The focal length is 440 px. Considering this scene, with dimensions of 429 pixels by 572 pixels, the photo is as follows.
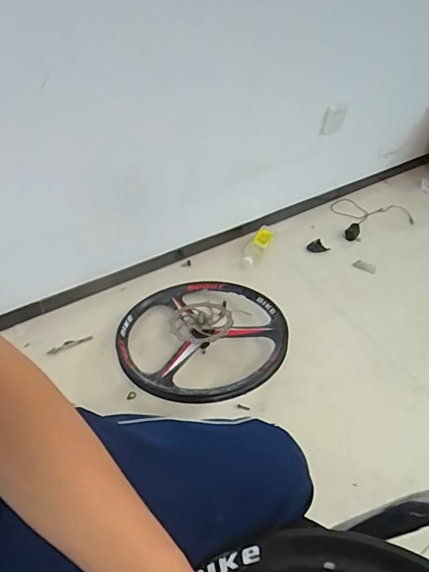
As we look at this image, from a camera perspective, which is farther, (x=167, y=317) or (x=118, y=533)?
(x=167, y=317)

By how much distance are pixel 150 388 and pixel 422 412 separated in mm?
675

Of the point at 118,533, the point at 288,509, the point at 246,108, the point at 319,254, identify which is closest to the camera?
the point at 118,533

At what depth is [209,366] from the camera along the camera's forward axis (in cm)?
116.0

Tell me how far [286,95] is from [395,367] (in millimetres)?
747

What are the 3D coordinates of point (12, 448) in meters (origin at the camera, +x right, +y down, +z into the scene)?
(-0.131, 0.105, 0.287)

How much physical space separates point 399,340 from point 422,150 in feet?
3.54

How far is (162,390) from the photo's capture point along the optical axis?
0.94 metres

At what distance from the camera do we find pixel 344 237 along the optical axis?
4.923ft

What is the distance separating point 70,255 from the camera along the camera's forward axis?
1456 millimetres

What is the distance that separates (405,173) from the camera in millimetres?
1875

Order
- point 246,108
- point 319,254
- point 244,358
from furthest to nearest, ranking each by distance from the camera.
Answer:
point 319,254 → point 244,358 → point 246,108

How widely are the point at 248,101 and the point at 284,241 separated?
689 millimetres

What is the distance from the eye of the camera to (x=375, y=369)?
117.4 centimetres

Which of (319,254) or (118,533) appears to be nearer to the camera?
(118,533)

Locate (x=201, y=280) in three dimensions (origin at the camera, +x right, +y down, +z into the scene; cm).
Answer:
(-3.6, -1.6, 125.7)

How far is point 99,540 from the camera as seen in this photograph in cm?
28.4

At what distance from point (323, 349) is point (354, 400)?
17.2 cm

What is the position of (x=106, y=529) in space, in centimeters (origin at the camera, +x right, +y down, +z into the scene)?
(-6.9, 15.7, 28.5)

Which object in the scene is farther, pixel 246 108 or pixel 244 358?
pixel 244 358

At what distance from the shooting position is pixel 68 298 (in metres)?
1.19

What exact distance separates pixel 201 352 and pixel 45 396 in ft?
2.72

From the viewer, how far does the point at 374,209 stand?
5.392ft
